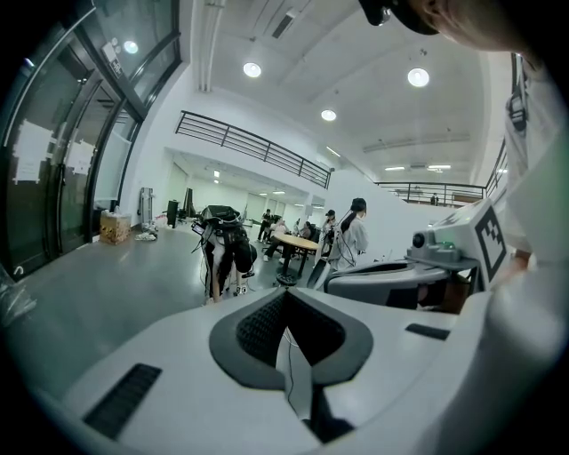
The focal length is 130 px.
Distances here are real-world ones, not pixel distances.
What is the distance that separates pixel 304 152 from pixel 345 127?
240.1 cm

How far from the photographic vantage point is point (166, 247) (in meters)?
2.33

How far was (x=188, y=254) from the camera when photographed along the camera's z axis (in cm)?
245.5

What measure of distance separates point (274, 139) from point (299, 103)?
6.098 ft

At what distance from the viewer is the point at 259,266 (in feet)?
9.89

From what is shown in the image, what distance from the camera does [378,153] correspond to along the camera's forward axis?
6.44m

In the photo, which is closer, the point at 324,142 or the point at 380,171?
the point at 324,142

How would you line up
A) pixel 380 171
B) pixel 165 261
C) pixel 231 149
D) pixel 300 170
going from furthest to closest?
pixel 380 171 > pixel 300 170 > pixel 231 149 > pixel 165 261

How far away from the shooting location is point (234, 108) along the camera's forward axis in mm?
3848

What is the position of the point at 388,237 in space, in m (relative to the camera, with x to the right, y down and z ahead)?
(3.103, 0.407, 3.500)

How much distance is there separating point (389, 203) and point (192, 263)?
5420 mm

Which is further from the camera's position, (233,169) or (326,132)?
(326,132)

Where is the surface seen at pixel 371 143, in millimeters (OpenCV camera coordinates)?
(4571, -4345, 5850)

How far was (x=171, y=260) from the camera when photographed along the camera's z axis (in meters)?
1.95

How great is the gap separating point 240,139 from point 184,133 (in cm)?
189.7

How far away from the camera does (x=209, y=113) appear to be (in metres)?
3.45

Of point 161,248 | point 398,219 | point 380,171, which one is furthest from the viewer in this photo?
point 380,171

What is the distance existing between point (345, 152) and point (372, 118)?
99.89 inches

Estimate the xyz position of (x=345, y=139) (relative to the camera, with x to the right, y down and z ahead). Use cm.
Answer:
(310.8, -446.6, 599.4)

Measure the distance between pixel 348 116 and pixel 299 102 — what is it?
7.231 ft

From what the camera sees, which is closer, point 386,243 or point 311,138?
point 386,243

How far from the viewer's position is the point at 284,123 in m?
4.93

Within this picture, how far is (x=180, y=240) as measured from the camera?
2.99 m
